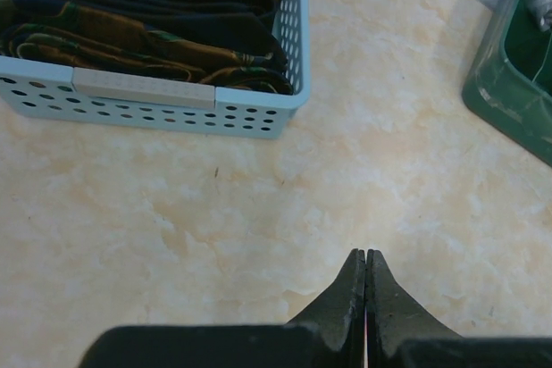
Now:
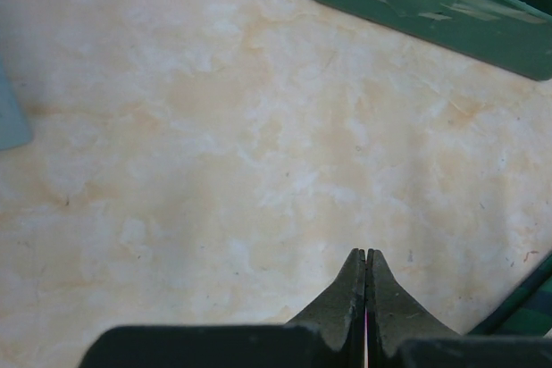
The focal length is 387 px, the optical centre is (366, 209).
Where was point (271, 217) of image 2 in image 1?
[401, 241]
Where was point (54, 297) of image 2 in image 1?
[255, 239]
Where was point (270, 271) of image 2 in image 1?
hidden
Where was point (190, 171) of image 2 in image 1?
[359, 191]
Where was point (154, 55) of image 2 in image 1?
[359, 111]
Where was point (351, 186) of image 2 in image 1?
[461, 241]
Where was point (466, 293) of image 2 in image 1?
hidden
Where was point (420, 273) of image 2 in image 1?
[495, 328]
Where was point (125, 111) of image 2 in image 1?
[333, 139]
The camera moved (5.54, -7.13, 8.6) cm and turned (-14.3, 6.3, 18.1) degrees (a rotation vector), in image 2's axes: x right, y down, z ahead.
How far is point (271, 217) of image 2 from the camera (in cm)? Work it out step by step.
Same point in image 1: (401, 241)
Lens distortion: small
With the camera's turn undone = (401, 241) rotated by (14.3, -6.3, -18.1) degrees = (352, 139)
Shift in x = 352 − 271 = 81 px
Pixels from centre = 352 − 366 = -14 px
Depth = (focal length × move right − pixels from centre × move ahead) / shift = (387 × 5.54 − (-14) × 8.6) / 81 = (2143.98 − (-120.4)) / 81 = 2264.38 / 81 = 28.0 cm
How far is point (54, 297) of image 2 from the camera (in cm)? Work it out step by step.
Same point in image 1: (255, 239)
Lens distortion: small
With the camera's turn undone = (255, 239) rotated by (14.3, -6.3, -18.1) degrees = (208, 184)
Shift in x = 208 − 54 = 154 px
Pixels from centre = 208 − 366 = -158 px
Depth = (focal length × move right − pixels from centre × move ahead) / shift = (387 × 5.54 − (-158) × 8.6) / 154 = (2143.98 − (-1358.8)) / 154 = 3502.78 / 154 = 22.7 cm
